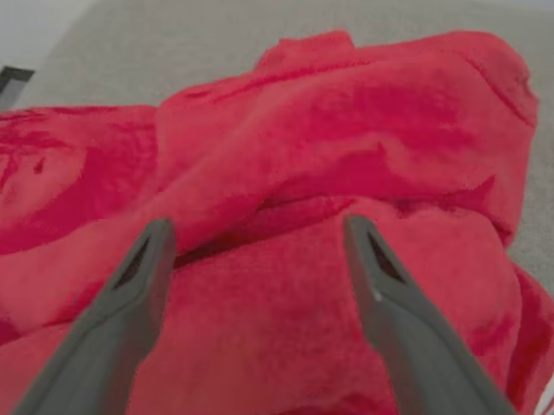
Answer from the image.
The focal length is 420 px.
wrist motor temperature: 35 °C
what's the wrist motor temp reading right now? The wrist motor is at 35 °C.
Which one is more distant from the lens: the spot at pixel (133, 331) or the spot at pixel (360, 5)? spot at pixel (360, 5)
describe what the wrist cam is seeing A crumpled red piece of fabric lies on a plain grey surface, with two dark, blurry gripper fingers reaching in from the bottom edge.
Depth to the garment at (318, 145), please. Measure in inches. 6.1
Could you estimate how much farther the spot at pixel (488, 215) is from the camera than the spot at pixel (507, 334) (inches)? 1.1
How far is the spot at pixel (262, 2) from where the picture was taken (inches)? 13.3
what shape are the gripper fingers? They're long and narrow, tapering to rounded tips.
